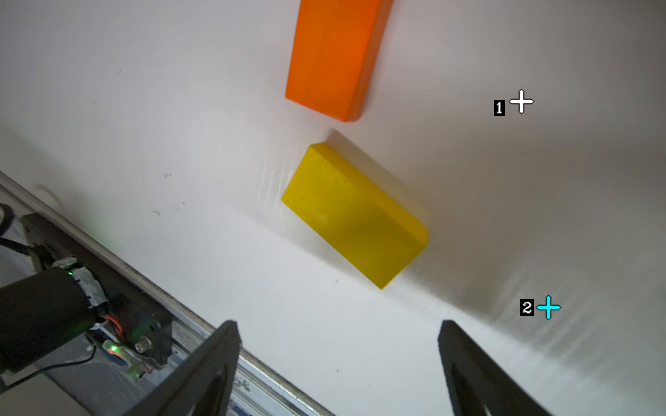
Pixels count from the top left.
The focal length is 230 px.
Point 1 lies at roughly 3.1 inches from the camera.
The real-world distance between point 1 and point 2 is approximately 3.0 inches.
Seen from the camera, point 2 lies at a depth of 3.7 inches.
